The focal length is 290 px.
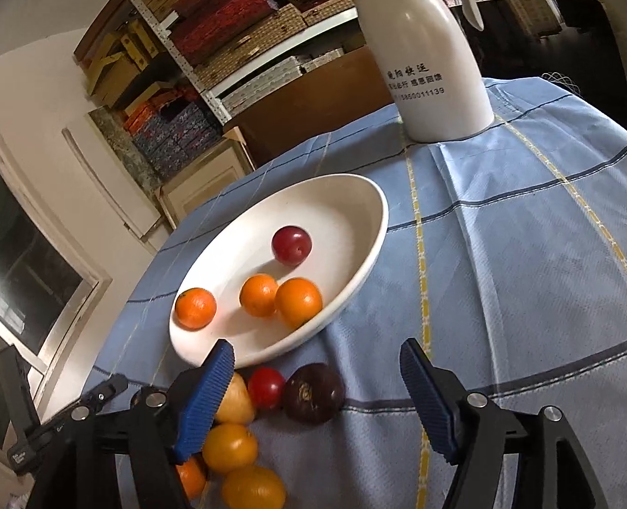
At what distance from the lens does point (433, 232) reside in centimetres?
22.9

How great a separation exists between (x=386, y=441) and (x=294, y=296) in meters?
0.11

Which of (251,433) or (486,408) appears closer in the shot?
(486,408)

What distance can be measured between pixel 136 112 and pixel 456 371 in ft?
5.95

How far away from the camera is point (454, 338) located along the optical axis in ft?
0.51

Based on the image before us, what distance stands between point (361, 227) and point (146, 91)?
1.65 metres

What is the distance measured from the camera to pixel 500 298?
15.3 centimetres

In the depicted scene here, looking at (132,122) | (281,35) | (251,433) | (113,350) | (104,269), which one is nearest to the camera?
(251,433)

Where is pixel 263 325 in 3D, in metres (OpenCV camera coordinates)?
(-0.044, 0.062, 0.242)

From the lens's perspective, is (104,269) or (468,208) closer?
(468,208)

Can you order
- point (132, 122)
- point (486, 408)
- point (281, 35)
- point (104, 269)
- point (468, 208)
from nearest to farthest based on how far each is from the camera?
point (486, 408)
point (468, 208)
point (281, 35)
point (104, 269)
point (132, 122)

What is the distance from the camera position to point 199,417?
7.4cm

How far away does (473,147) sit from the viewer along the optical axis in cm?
29.0

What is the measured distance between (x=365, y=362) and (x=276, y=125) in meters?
1.19

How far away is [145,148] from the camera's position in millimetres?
1401

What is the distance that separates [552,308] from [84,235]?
5.281ft

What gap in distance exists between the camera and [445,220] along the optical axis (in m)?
0.23

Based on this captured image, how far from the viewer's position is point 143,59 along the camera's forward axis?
40.72 inches

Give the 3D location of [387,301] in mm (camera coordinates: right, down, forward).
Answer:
(55, 35, 204)

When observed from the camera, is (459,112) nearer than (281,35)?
Yes

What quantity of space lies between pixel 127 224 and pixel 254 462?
154.6 cm

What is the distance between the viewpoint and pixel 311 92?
1046mm

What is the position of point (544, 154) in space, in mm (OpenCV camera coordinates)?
(240, -110, 213)
